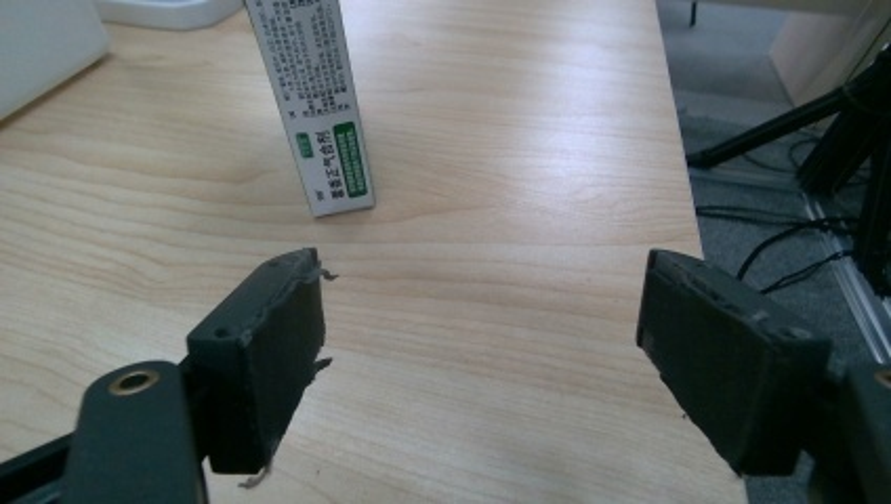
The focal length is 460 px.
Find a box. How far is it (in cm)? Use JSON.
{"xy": [312, 103], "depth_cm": 16.1}
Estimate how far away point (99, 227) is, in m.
0.195
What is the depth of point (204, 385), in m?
0.066
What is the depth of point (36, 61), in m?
0.255
